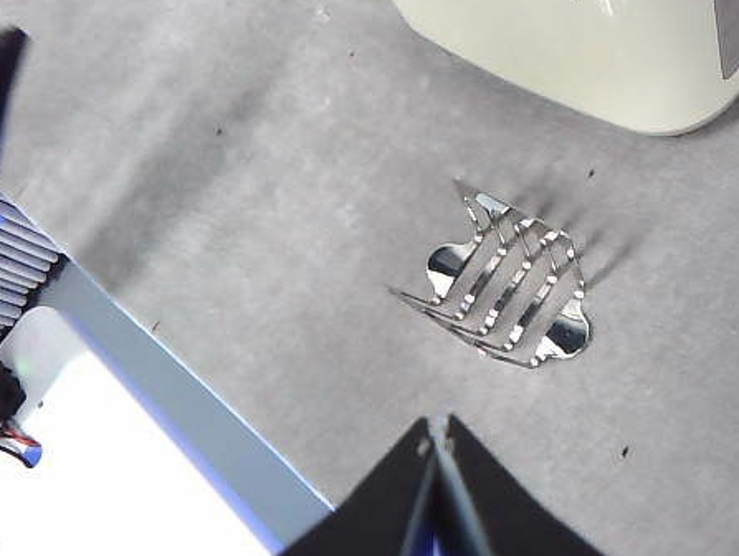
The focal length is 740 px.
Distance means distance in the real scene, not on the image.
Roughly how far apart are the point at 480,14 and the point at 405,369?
209mm

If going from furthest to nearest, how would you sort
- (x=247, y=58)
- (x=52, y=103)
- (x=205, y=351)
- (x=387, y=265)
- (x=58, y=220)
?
(x=52, y=103), (x=58, y=220), (x=247, y=58), (x=205, y=351), (x=387, y=265)

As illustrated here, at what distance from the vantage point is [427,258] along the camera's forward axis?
47.3 centimetres

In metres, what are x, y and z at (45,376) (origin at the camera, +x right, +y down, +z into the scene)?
(-0.247, 0.076, 0.600)

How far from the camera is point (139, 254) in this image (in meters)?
0.593

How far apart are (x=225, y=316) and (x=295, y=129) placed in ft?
0.481

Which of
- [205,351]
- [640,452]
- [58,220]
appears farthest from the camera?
[58,220]

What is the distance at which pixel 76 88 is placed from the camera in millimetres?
694

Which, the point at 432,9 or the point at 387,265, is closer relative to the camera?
the point at 432,9

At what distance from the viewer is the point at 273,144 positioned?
56.5cm

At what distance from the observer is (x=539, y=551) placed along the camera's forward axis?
8.3cm

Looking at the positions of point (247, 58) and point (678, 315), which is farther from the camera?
point (247, 58)

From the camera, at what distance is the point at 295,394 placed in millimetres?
487

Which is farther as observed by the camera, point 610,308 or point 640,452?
point 610,308

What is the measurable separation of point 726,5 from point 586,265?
15.5 centimetres

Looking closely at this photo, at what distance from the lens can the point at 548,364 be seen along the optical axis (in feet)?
1.357

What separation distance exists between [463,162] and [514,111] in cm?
4.6

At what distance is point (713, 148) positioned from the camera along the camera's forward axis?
40.8 centimetres

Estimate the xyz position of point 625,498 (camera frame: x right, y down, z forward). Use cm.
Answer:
(13.2, 11.4, 37.2)

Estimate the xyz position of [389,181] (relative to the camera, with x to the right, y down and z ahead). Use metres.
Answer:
(0.014, -0.066, 0.506)

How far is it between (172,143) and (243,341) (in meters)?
0.192

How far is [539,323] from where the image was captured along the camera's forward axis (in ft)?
1.390

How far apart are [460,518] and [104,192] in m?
0.590
